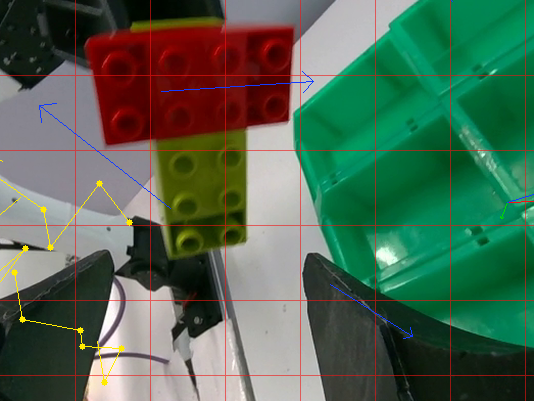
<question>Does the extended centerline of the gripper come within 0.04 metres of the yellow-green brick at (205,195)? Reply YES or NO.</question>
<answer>YES</answer>
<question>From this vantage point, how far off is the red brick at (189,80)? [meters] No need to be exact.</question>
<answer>0.12 metres</answer>
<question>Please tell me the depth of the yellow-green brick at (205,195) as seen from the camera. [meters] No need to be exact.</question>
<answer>0.14 metres</answer>
